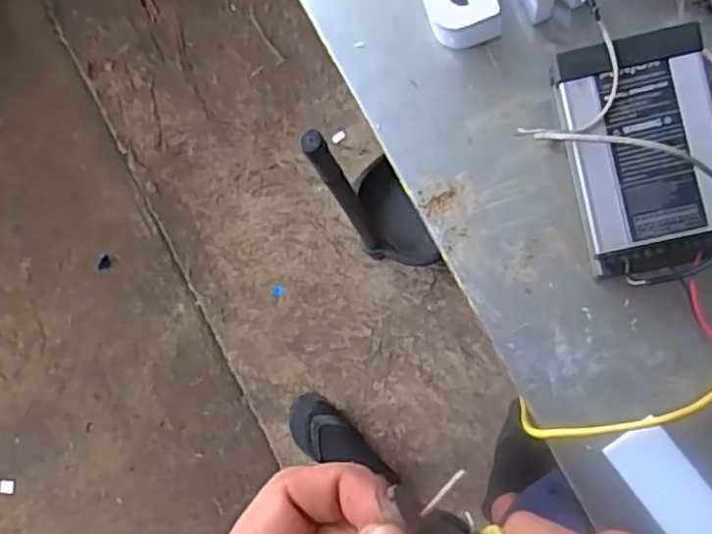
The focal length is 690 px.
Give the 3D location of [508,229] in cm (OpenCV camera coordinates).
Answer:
(13.1, -3.1, 57.9)

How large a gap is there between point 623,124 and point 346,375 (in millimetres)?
957

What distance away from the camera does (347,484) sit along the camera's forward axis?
0.708 feet

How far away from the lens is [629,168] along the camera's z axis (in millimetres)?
514

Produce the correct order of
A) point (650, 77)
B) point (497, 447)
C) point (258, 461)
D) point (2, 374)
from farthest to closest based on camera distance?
point (2, 374)
point (258, 461)
point (497, 447)
point (650, 77)

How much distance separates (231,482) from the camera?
1.45m

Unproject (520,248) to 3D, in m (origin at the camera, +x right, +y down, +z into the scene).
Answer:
(0.141, -0.015, 0.575)

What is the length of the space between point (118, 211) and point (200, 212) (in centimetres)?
19.7

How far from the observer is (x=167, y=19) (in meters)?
1.56

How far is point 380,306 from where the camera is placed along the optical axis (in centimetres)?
138.1

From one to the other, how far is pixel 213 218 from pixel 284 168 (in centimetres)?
18.6

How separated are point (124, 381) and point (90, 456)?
0.18m

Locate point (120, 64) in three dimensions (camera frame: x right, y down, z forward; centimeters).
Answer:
(-50.9, -44.1, 157.9)

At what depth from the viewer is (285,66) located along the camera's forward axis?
1447 millimetres

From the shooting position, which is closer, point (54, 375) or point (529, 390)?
point (529, 390)

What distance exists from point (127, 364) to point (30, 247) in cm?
36.4

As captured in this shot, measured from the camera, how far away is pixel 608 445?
53.8 centimetres

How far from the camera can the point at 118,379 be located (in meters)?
1.50

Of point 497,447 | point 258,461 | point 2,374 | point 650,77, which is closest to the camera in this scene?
point 650,77

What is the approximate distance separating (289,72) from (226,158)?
8.77 inches

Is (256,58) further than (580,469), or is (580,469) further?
(256,58)

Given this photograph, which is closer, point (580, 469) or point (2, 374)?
point (580, 469)

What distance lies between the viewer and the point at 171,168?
60.25 inches
